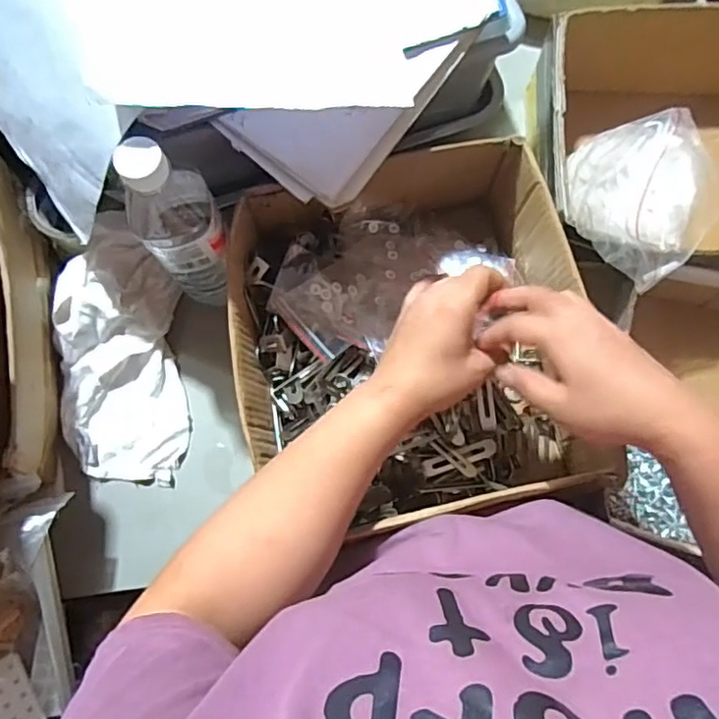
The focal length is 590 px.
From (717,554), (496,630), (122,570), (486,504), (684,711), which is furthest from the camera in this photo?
(122,570)

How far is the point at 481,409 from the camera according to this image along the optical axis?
549 mm

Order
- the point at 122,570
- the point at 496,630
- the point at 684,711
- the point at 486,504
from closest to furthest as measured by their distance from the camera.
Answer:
1. the point at 684,711
2. the point at 496,630
3. the point at 486,504
4. the point at 122,570

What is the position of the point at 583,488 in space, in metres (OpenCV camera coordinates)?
(0.165, 0.095, 0.432)

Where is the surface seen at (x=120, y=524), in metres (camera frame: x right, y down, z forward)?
(-0.226, 0.155, 0.553)

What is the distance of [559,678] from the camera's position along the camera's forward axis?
24.2 cm

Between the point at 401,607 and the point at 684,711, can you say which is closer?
the point at 684,711

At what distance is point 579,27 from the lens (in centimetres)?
53.8

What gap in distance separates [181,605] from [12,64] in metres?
0.422

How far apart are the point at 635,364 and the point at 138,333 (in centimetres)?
43.8

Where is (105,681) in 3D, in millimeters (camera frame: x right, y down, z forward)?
(-131, 167, 304)

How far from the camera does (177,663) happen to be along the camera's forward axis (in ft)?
1.007

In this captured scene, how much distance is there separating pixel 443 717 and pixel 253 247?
0.400m

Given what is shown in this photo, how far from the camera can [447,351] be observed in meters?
0.406

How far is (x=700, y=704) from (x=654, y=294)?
0.437m

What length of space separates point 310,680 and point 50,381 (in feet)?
1.380

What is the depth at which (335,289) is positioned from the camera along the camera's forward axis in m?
0.522

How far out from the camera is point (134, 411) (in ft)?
1.869

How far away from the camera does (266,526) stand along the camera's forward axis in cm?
37.1

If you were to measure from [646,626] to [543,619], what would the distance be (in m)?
0.043

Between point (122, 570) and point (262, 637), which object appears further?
point (122, 570)

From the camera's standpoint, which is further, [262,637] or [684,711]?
[262,637]

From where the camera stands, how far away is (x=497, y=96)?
59.5 cm
